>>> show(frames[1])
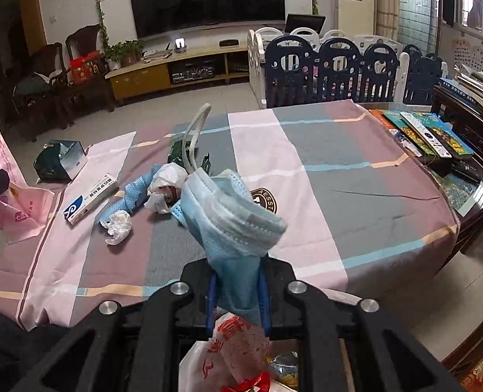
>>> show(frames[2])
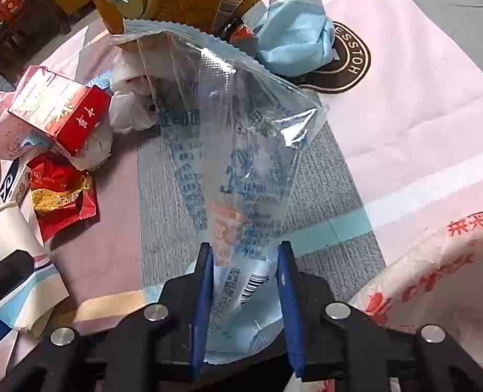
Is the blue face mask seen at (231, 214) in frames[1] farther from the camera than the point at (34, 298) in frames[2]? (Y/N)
N
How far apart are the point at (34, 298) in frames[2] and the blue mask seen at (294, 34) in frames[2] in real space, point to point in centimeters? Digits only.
25.6
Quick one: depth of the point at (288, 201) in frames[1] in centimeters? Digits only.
39.6
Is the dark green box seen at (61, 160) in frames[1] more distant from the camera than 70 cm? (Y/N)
N
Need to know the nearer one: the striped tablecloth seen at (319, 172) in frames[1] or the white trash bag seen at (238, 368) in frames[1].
white trash bag
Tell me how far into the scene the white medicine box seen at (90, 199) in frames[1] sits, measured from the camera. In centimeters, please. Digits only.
40.5
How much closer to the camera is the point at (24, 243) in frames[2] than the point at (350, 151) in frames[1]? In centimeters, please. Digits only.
29.3
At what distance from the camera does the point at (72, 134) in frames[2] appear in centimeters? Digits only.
22.6
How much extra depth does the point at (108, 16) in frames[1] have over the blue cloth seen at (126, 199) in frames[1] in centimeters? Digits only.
134.5
